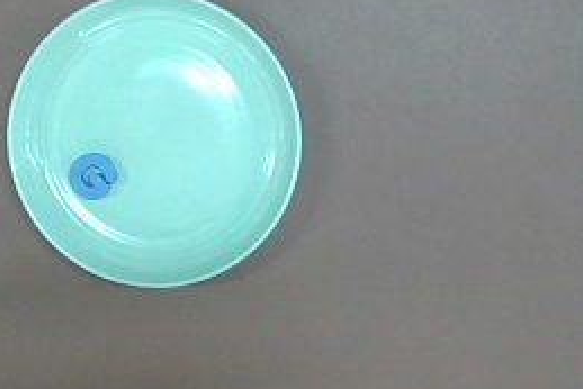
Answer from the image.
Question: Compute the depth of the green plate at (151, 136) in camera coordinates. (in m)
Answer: Somewhere near 0.605 m.

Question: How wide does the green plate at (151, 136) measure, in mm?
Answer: Roughly 197 mm.

